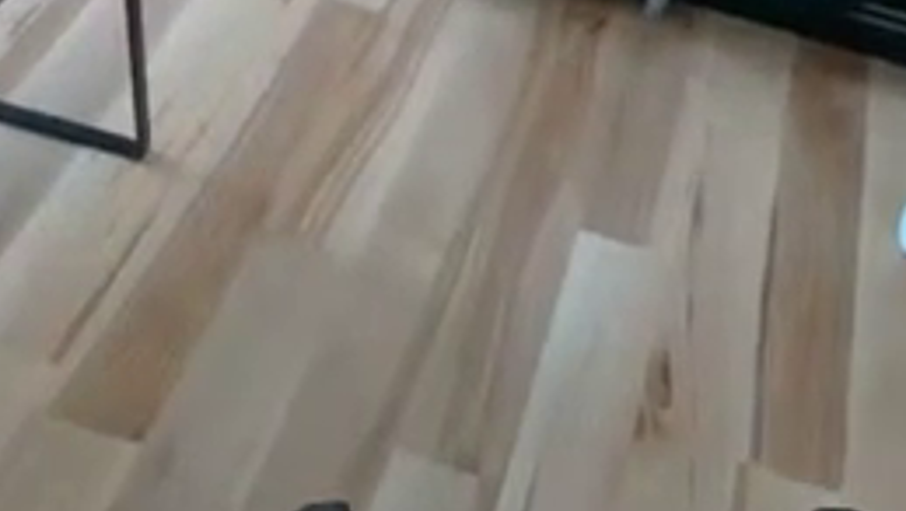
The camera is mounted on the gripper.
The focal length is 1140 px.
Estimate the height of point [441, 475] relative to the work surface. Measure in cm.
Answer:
Its height is 0.0cm.
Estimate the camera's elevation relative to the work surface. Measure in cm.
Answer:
The camera is at 37.2cm.
